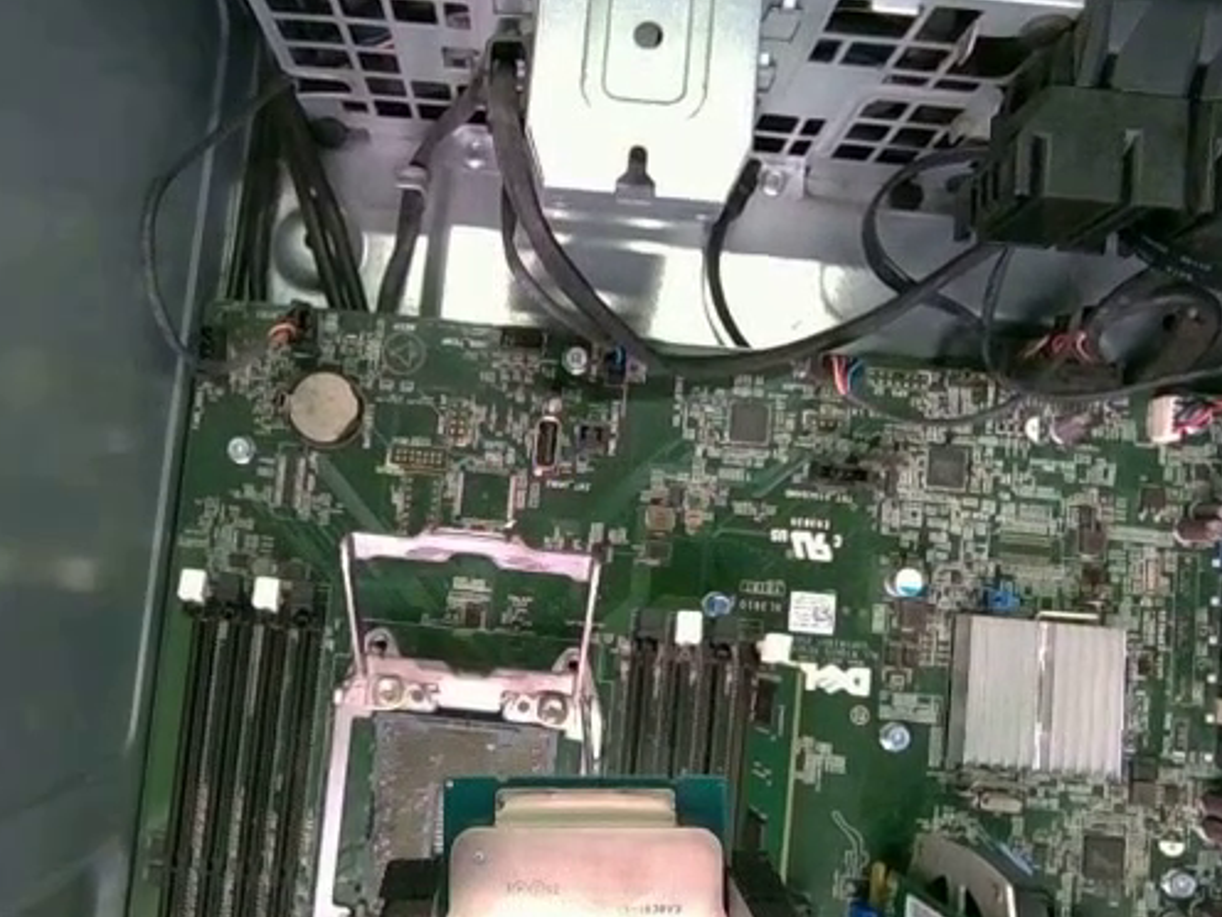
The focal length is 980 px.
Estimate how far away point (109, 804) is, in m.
0.261
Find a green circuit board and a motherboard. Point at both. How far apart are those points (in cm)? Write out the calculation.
Green circuit board: at (764, 506), depth: about 28.2 cm
Motherboard: at (934, 647), depth: about 27.8 cm
Difference across the image: about 6.2 cm
Depth difference = 28.2 - 27.8 = 0.4 cm
Straight-line distance = sqrt(difference across the image^2 + depth difference^2) = sqrt(6.2^2 + 0.4^2) = 6.2 cm
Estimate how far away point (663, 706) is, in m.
0.273
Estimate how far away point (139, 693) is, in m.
0.272
